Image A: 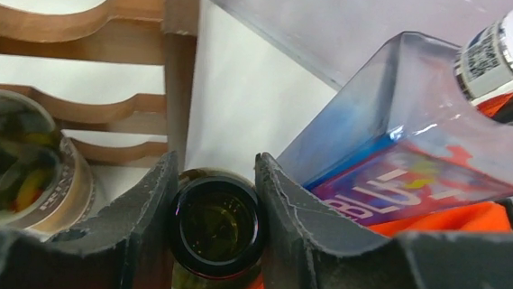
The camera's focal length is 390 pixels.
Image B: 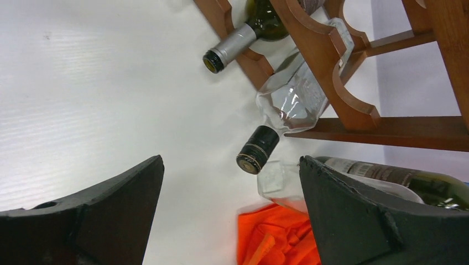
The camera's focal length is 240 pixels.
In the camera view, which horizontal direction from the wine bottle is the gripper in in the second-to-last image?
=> right
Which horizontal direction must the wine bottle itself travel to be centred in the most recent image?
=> left
